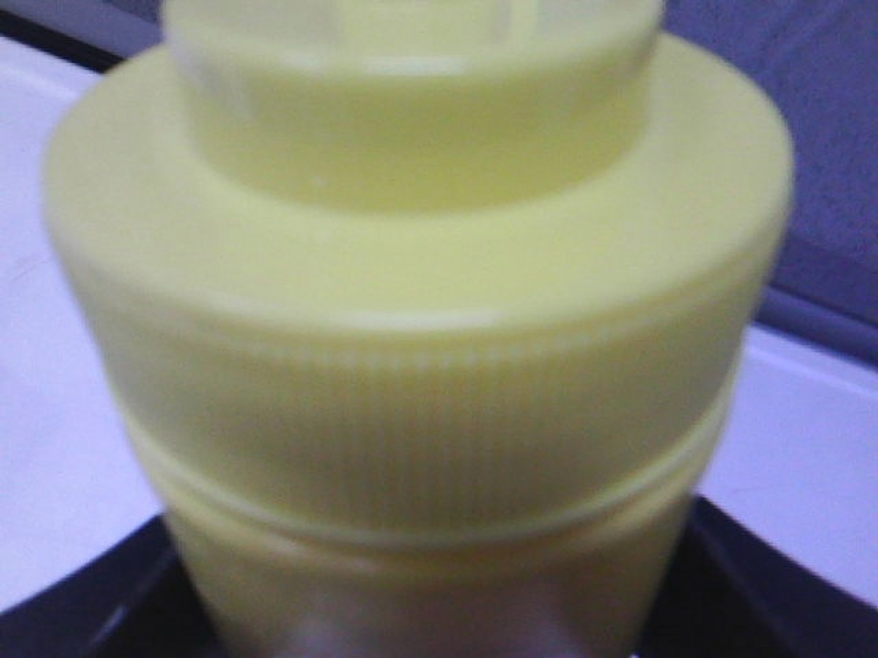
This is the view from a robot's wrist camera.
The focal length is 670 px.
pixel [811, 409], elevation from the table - 0.0 cm
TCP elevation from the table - 21.2 cm
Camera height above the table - 32.1 cm
